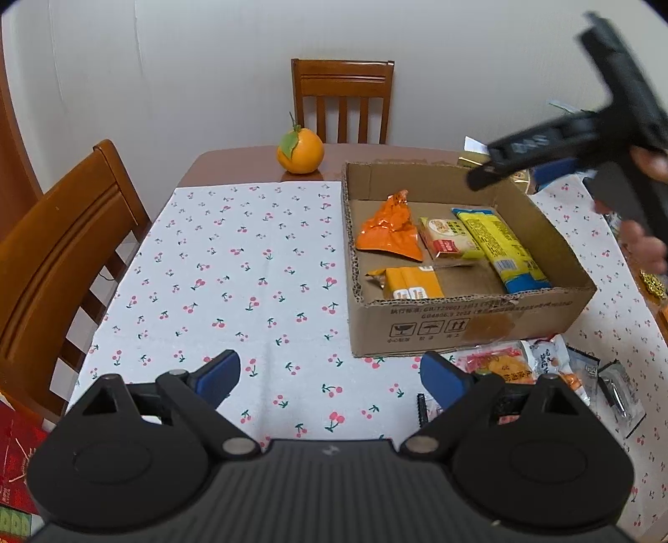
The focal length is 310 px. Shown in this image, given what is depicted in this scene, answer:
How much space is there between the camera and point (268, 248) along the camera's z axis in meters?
0.380

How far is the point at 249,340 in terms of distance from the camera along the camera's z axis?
28.8 cm

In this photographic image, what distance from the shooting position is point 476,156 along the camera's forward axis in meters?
0.477

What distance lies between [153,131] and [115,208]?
1.031 m

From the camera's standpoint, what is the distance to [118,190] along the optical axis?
1.331ft

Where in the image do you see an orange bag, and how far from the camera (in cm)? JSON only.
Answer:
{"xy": [388, 230], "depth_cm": 35.3}

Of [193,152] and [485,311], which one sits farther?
[193,152]

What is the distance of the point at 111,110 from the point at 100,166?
3.650 feet

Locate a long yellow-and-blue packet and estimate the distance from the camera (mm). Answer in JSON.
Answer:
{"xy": [501, 247], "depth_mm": 338}

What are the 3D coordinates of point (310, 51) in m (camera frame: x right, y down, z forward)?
(-0.078, -0.883, 0.960)

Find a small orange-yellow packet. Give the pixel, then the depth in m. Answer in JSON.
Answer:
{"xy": [411, 284], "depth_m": 0.280}

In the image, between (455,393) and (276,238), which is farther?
(276,238)

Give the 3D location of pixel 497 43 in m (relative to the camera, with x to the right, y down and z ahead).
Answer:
(0.706, -1.002, 0.880)

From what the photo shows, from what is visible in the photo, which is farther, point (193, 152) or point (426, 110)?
point (193, 152)

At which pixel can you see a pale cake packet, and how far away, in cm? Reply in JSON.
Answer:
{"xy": [447, 238], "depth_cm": 33.6}

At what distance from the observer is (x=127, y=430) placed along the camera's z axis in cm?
5.4

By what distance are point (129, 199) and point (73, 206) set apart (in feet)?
0.371

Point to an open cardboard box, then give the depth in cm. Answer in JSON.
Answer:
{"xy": [459, 322], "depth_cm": 24.3}

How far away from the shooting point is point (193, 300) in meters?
0.322

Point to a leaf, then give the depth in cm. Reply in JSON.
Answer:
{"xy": [289, 143], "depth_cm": 47.5}

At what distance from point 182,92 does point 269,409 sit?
132.4 centimetres

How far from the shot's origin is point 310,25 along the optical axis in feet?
2.887

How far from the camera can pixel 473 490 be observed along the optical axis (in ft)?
0.134
